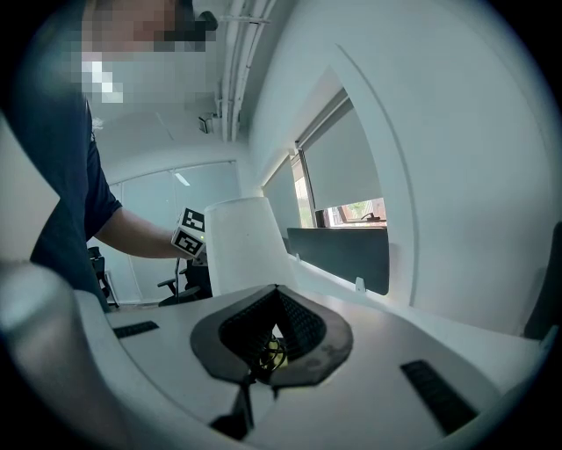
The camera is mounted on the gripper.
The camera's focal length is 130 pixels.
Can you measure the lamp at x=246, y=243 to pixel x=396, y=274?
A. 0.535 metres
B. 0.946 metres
A
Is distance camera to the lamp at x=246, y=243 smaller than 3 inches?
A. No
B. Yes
A
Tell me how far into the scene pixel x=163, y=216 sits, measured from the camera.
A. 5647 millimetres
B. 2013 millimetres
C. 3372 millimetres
B
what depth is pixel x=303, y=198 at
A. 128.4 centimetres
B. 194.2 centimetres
A
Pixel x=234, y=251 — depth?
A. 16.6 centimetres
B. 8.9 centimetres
A
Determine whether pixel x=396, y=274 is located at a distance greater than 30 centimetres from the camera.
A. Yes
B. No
A
